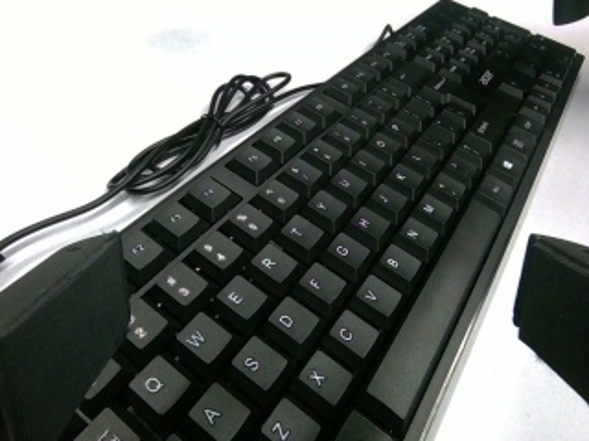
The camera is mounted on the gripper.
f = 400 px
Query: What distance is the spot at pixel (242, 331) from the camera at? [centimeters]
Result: around 13.5 centimeters
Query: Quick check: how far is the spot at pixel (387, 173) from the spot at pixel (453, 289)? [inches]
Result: around 2.6 inches
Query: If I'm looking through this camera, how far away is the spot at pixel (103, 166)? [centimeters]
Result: around 19.8 centimeters
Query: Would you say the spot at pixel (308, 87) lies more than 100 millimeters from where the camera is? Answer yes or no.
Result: yes
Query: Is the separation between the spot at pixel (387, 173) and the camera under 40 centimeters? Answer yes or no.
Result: yes
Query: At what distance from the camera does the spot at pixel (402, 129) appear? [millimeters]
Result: around 218 millimeters
